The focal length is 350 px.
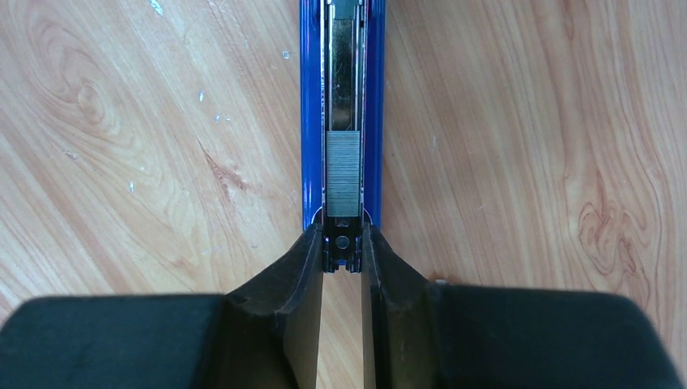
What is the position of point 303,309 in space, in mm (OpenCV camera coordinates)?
(-7, 23, 69)

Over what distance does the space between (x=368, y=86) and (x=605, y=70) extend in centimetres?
10.9

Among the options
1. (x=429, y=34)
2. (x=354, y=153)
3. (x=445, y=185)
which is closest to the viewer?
(x=354, y=153)

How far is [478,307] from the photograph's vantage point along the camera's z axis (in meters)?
0.033

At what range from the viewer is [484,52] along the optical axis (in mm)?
146

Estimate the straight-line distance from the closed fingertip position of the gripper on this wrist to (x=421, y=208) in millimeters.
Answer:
50

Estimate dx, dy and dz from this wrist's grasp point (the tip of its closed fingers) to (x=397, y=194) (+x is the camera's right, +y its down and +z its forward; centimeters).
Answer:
(3.3, -1.7, 1.6)

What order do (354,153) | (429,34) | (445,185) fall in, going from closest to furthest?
1. (354,153)
2. (429,34)
3. (445,185)

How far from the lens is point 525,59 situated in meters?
0.148

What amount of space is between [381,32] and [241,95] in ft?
0.208

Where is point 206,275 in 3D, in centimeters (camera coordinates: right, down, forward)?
(-6.7, 4.2, 17.6)

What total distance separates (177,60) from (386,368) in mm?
140

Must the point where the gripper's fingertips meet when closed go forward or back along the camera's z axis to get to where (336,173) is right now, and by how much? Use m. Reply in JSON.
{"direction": "back", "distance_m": 0.026}

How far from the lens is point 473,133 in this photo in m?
0.158

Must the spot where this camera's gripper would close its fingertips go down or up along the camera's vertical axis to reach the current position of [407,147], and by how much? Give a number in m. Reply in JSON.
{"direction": "up", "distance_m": 0.038}

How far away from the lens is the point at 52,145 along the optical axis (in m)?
0.151

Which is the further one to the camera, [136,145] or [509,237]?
[509,237]

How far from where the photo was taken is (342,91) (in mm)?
115

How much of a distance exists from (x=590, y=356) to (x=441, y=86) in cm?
13.6

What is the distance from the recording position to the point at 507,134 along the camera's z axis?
15.8 centimetres

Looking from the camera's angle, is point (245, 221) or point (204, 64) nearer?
point (204, 64)

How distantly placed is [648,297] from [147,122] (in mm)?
274

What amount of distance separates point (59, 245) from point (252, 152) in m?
0.107

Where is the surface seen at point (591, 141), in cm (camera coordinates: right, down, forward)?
(11.8, -2.4, 16.1)

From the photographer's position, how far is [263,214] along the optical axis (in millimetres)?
166

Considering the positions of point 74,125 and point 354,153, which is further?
point 74,125

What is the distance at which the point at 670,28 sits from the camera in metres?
0.147
